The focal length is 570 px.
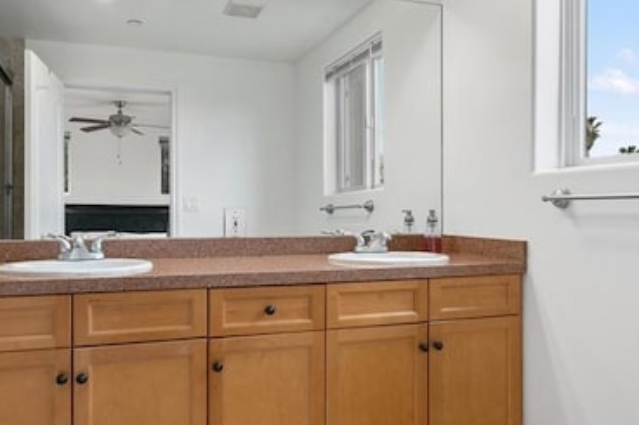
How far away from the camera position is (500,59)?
7.31 feet

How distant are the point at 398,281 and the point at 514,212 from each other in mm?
561

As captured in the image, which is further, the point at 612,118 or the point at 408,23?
the point at 408,23

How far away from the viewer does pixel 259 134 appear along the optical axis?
2.40 m

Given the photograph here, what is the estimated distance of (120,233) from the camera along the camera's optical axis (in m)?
2.15

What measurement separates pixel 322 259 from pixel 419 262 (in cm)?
41

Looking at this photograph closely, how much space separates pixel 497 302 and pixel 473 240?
35 cm

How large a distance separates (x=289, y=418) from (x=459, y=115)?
1.44m

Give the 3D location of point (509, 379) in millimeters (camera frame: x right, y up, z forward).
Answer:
(686, -605, 2110)

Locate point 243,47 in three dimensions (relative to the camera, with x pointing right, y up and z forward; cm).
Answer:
(-32, 69, 237)

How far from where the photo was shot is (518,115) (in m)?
2.13

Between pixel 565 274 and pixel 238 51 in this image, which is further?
pixel 238 51

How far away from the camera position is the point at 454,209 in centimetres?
251

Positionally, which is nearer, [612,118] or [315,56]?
[612,118]

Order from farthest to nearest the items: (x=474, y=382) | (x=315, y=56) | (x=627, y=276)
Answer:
(x=315, y=56)
(x=474, y=382)
(x=627, y=276)

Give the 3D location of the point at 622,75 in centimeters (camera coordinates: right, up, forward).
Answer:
(96, 44, 188)

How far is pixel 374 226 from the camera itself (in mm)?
2554

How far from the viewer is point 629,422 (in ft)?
5.66

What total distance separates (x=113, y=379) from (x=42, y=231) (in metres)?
0.77

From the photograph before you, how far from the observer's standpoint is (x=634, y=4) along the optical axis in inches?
72.6

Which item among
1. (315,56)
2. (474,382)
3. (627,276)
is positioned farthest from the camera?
(315,56)

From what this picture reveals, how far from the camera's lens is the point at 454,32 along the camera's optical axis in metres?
2.51

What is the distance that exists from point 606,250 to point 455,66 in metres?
1.06
